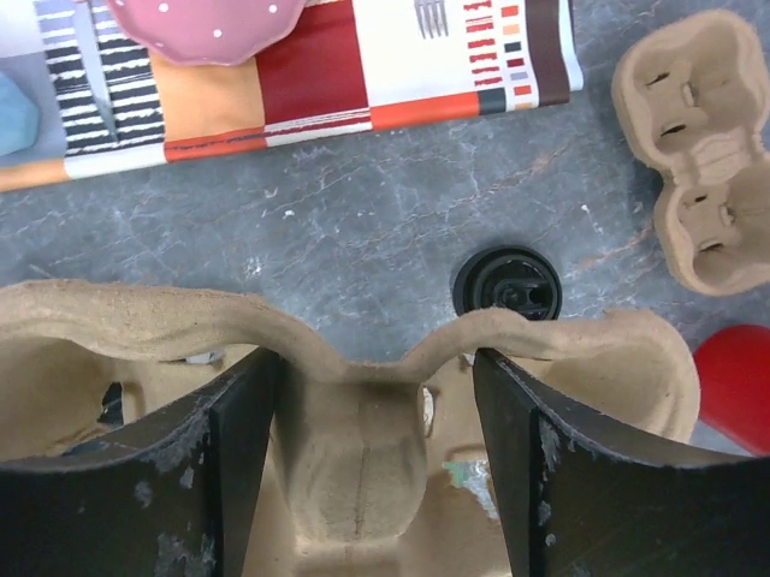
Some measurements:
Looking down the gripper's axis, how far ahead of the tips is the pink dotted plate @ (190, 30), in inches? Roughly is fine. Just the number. 14
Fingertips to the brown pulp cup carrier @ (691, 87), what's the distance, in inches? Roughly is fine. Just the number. 16
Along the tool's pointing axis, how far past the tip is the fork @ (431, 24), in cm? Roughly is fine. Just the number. 35
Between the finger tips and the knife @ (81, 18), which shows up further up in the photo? the knife @ (81, 18)
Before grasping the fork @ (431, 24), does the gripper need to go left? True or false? false
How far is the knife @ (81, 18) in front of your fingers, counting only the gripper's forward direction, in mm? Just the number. 366
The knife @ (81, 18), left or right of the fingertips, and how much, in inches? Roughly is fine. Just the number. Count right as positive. -10
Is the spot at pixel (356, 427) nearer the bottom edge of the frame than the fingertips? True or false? true
